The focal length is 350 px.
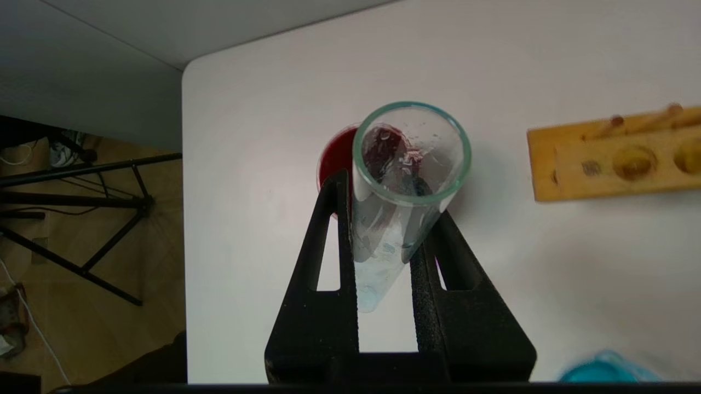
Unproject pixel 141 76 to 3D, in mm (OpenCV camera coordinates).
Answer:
(-296, -169, 504)

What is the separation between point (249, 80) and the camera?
1.400ft

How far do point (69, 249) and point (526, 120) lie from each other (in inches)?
80.18

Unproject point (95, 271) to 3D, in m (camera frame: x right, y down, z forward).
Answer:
(-1.148, 0.350, 1.594)

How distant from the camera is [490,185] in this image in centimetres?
32.6

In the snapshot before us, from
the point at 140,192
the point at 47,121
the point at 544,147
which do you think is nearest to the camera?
the point at 544,147

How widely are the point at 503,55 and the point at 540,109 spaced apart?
0.062 meters

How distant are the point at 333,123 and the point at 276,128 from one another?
0.071 m

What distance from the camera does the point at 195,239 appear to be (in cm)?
43.5

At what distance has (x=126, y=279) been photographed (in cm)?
151.6

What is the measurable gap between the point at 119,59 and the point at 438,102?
1.329 ft

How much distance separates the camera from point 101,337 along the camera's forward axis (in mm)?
1544

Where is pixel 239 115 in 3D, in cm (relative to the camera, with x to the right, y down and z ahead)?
(-13.0, -9.6, 42.8)

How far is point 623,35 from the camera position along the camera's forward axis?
0.299 meters

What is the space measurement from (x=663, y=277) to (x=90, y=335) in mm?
1991

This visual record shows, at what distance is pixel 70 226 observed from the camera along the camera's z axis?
1680 mm

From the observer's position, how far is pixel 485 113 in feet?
1.090

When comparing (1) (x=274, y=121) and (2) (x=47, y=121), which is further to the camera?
(2) (x=47, y=121)

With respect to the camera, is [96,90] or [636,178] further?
[96,90]

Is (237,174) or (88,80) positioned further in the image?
(88,80)

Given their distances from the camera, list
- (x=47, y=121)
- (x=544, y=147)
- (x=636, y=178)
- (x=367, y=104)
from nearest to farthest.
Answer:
(x=636, y=178) → (x=544, y=147) → (x=367, y=104) → (x=47, y=121)

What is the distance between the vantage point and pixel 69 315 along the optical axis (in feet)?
5.366

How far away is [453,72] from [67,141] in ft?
6.103
